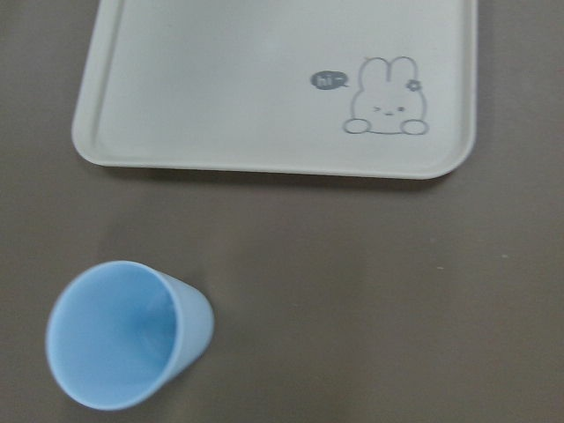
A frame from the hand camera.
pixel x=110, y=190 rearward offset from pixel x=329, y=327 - 43 millimeters.
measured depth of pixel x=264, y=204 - 302 millimeters.
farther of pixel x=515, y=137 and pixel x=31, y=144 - Pixel x=31, y=144.
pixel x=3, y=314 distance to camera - 310 millimeters.
